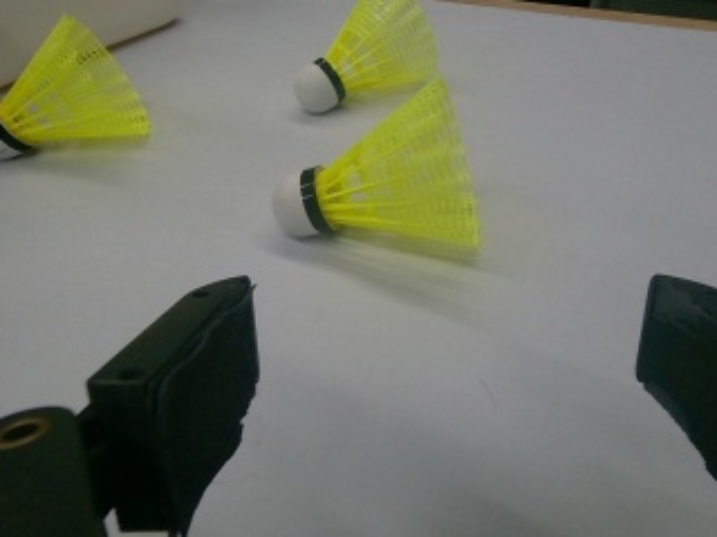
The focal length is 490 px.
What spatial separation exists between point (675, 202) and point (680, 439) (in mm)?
120

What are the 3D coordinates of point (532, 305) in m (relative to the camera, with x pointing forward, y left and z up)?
(0.170, -0.063, -0.013)

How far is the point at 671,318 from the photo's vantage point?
0.268ft

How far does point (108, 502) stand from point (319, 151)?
0.705 ft

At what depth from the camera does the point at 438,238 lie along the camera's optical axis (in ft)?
0.592

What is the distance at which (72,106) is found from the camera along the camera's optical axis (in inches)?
10.47

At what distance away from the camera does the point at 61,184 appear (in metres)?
0.258

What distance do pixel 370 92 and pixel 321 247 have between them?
0.149m

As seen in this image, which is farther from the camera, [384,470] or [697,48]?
[697,48]

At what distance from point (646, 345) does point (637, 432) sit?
0.189 feet

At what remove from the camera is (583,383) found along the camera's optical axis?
14.4cm

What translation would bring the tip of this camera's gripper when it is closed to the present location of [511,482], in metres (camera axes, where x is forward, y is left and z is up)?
(0.015, -0.021, -0.050)

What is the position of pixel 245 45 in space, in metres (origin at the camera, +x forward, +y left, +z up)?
(0.390, 0.087, 0.175)

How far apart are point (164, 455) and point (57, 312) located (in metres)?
0.151

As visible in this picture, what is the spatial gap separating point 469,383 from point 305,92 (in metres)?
0.200

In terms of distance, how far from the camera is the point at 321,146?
26.5cm

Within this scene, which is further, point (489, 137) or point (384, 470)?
point (489, 137)

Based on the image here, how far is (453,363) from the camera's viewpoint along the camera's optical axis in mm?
155

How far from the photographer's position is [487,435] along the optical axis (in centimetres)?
13.6

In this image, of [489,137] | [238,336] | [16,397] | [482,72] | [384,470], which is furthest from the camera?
[482,72]

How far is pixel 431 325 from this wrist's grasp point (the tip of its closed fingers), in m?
0.059

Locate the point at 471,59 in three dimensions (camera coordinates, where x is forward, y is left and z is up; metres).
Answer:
(0.339, -0.081, 0.149)

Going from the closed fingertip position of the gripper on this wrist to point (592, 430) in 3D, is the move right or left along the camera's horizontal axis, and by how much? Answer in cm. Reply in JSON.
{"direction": "right", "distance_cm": 4.7}

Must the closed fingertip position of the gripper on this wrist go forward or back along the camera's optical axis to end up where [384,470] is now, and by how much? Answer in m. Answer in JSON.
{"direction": "forward", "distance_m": 0.021}

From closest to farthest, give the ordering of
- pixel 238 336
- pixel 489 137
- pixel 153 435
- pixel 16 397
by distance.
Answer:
pixel 153 435, pixel 238 336, pixel 16 397, pixel 489 137

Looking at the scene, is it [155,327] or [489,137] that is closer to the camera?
[155,327]

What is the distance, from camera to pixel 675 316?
0.264ft
